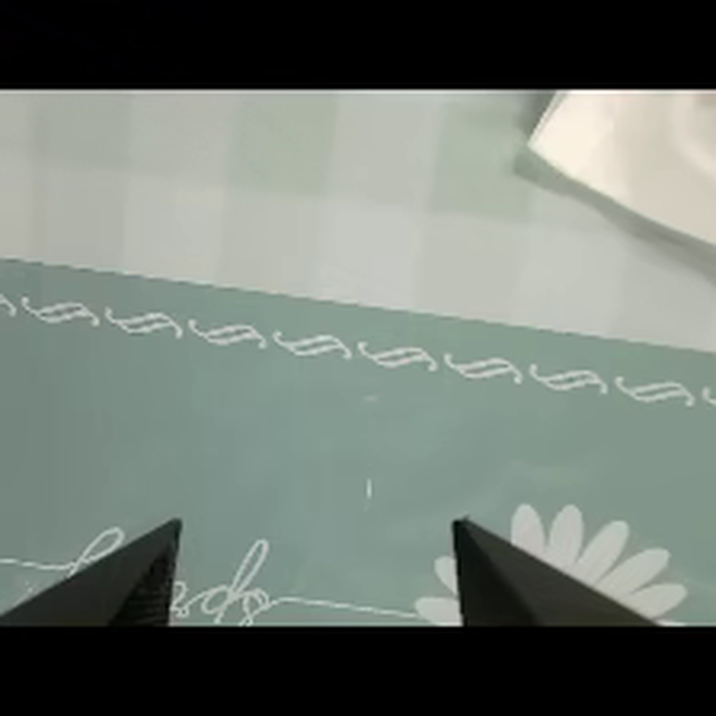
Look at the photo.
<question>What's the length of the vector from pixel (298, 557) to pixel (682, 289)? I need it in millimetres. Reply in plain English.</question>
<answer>Measured in 3D, the distance from pixel (298, 557) to pixel (682, 289) is 201 mm.</answer>
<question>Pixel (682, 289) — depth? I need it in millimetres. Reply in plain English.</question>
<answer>The distance between the lens and pixel (682, 289) is 303 mm.</answer>
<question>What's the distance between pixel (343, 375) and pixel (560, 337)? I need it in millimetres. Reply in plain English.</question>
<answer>A straight line from pixel (343, 375) to pixel (560, 337) would be 93 mm long.</answer>
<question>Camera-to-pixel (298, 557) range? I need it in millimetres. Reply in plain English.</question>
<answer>The camera sees pixel (298, 557) at a depth of 337 mm.</answer>
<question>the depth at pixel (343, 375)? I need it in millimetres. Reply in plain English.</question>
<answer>The camera sees pixel (343, 375) at a depth of 316 mm.</answer>
